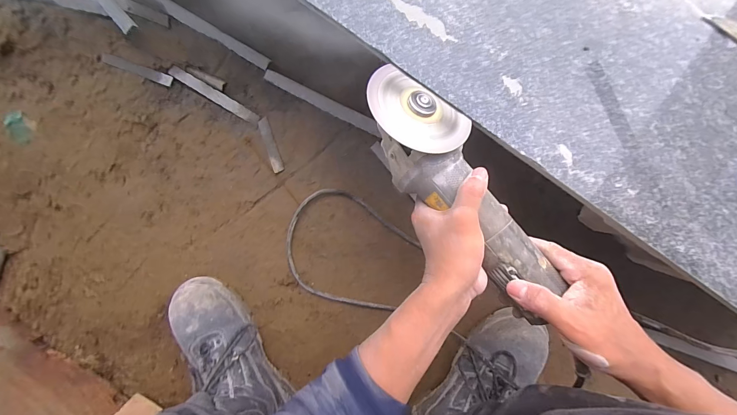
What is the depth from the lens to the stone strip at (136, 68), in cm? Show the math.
Edge pixels: (100, 56), (172, 82)
True size across the view ≈ 12.9 cm
Size in pixels = sqrt((172 - 100)^2 + (82 - 56)^2) = 77 px
Focal length ≈ 320 px
Distance from the camera = focal length * true size / size in pixels = 320 * 12.9 / 77 = 53.6 cm
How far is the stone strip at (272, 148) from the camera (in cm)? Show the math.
Edge pixels: (260, 119), (280, 172)
True size across the view ≈ 9.5 cm
Size in pixels = sqrt((280 - 260)^2 + (172 - 119)^2) = 57 px
Distance from the camera = focal length * true size / size in pixels = 320 * 9.5 / 57 = 53.3 cm
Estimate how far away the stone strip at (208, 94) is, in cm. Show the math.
Edge pixels: (169, 68), (258, 121)
True size across the view ≈ 17.4 cm
Size in pixels = sqrt((258 - 169)^2 + (121 - 68)^2) = 104 px
Distance from the camera = focal length * true size / size in pixels = 320 * 17.4 / 104 = 53.5 cm
